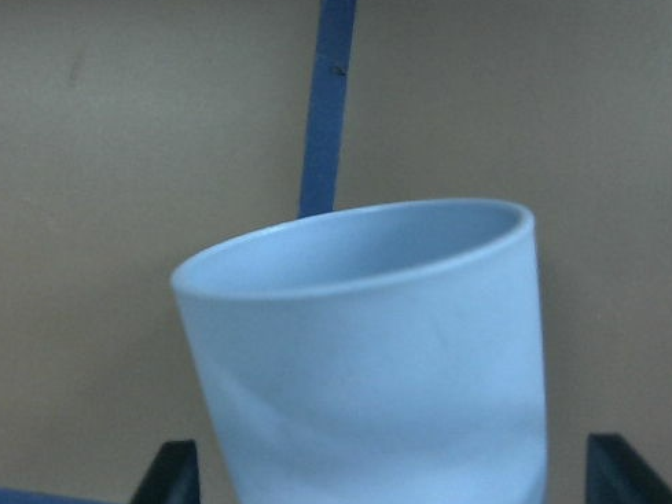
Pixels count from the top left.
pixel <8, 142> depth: 0.184 m
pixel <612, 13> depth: 0.174 m
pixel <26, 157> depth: 0.184 m
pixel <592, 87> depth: 0.179 m
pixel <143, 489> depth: 0.125 m
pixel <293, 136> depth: 0.182 m
